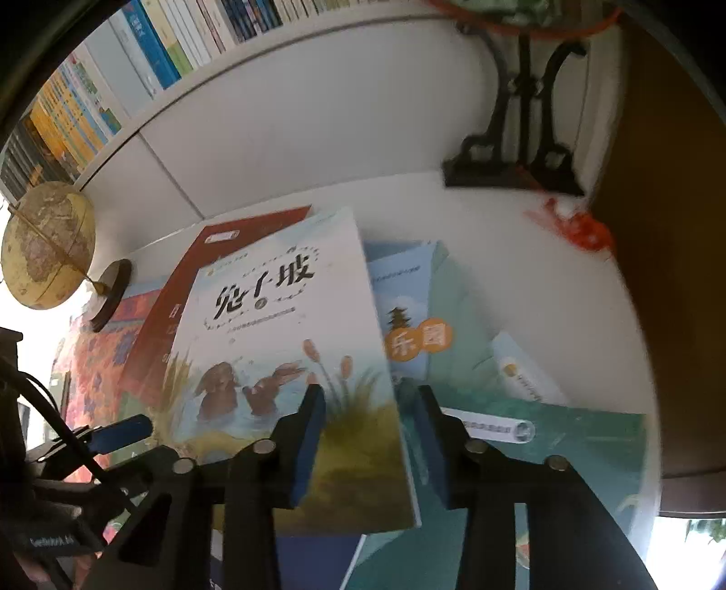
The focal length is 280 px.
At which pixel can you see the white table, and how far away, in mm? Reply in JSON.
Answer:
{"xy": [522, 282], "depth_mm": 180}

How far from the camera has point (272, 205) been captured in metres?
0.293

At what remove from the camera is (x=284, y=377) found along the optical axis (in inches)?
5.48

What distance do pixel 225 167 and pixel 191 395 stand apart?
0.254m

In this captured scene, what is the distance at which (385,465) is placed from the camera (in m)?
0.100

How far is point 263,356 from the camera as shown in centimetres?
15.2

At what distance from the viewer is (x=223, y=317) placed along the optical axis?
0.602 feet

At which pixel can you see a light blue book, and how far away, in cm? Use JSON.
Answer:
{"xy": [408, 290], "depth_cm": 16.8}

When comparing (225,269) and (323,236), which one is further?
(225,269)

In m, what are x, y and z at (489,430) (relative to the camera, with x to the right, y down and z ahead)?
(0.058, 0.051, 0.115)

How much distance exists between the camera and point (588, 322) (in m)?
0.154

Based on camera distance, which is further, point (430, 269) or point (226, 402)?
point (430, 269)

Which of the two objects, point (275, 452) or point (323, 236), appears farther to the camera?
point (323, 236)

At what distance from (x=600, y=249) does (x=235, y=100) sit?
0.366 metres

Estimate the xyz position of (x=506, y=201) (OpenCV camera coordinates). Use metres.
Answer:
(0.130, -0.112, 0.219)

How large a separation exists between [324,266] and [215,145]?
21.6cm

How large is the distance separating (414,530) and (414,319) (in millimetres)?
112

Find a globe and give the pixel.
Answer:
(48, 245)

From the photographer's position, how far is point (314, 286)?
170mm

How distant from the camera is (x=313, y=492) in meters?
0.100

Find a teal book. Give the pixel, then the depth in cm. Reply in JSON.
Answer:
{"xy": [566, 444], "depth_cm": 10.6}
